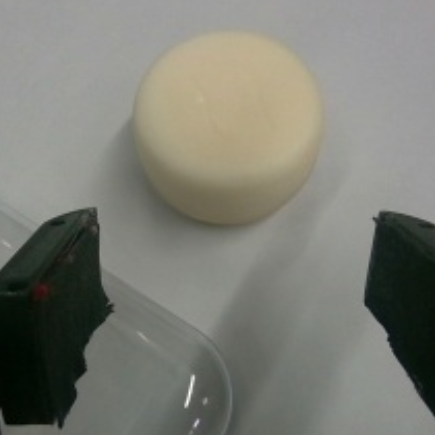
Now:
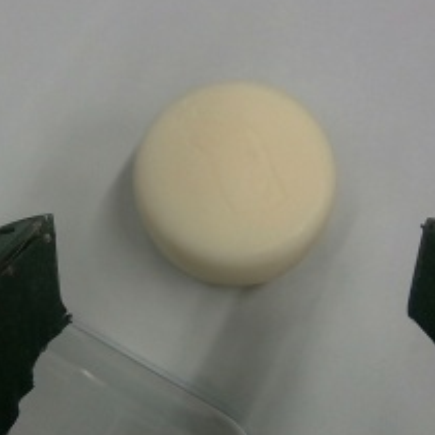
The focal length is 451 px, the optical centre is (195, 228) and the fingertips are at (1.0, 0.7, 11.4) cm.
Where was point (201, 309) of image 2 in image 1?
[197, 247]
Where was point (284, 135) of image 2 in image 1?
[279, 75]
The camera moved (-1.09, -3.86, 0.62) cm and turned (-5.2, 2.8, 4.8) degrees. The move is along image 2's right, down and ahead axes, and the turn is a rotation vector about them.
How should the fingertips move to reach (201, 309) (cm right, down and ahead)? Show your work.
In image 1: (197, 247)
Lens distortion: small
Without the rotation = (197, 247) rotated by (5.2, -2.8, -4.8) degrees = (175, 207)
Parallax in y = 207 - 309 = -102 px
Pixels from centre = 207 - 228 = -21 px
Depth = (focal length × move down - pixels from centre × move ahead) / parallax = (451 × (-3.86) - (-21) × 0.62) / (-102) = (-1740.86 - (-13.02)) / (-102) = -1727.84 / (-102) = 16.9 cm
Right of the camera = (x - centre x) × depth / focal length = (201 - 195) × 16.9 / 451 = 0.2 cm
Down from the camera = (y - centre y) × depth / focal length = (309 - 228) × 16.9 / 451 = 3.0 cm
From the fingertips = (right, down, depth) - fingertips = (0.2, 3.0, 16.9) - (1.0, 0.7, 11.4) = (-0.8, 2.3, 5.5) cm
Would closing now pinch that exact spot? no
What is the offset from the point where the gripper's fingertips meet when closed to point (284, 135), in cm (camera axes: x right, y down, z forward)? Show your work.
In image 1: (279, 75)
Lens distortion: small
Without the rotation = (279, 75) rotated by (5.2, -2.8, -4.8) degrees = (244, 23)
Parallax in y = 23 - 135 = -112 px
Pixels from centre = 23 - 228 = -205 px
Depth = (focal length × move down - pixels from centre × move ahead) / parallax = (451 × (-3.86) - (-205) × 0.62) / (-112) = (-1740.86 - (-127.1)) / (-112) = -1613.76 / (-112) = 14.4 cm
Right of the camera = (x - centre x) × depth / focal length = (284 - 195) × 14.4 / 451 = 2.8 cm
Down from the camera = (y - centre y) × depth / focal length = (135 - 228) × 14.4 / 451 = -3.0 cm
From the fingertips = (right, down, depth) - fingertips = (2.8, -3.0, 14.4) - (1.0, 0.7, 11.4) = (1.8, -3.7, 3.0) cm
Would closing now pinch that exact spot? no
